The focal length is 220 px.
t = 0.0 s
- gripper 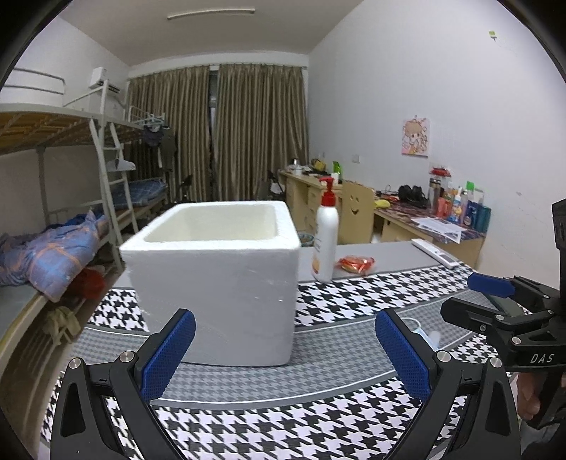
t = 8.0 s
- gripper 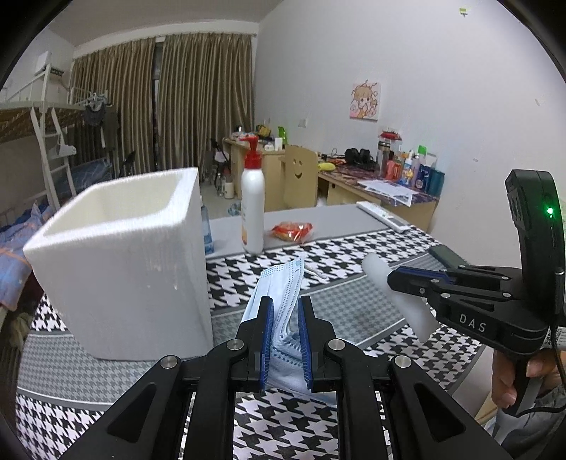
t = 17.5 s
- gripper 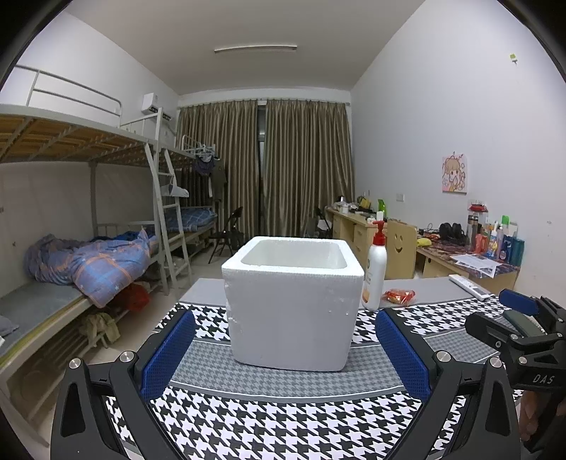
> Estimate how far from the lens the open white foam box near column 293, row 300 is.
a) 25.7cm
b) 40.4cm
a)
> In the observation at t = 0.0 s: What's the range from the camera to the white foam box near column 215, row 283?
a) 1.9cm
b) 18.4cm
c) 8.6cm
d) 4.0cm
b)
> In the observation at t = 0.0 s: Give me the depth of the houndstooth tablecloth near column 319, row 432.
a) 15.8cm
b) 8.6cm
a)
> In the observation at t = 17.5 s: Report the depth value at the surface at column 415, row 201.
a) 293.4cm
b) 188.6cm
b)
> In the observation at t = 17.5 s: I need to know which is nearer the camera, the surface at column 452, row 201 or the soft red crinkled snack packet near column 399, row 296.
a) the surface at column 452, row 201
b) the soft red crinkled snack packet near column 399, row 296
b)
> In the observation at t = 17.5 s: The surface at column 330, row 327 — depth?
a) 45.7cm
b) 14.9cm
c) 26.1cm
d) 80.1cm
c)
